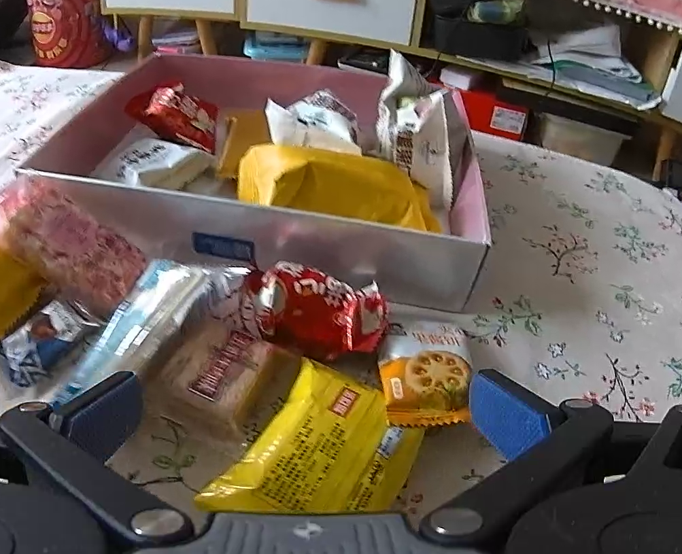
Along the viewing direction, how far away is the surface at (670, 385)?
About 23.4 cm.
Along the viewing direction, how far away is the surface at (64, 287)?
About 21.2 cm.
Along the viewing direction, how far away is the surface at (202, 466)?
About 18.1 cm.
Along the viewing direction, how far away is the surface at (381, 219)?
About 26.5 cm.
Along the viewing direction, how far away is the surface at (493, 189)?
About 35.5 cm.
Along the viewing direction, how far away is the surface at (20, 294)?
About 20.5 cm.
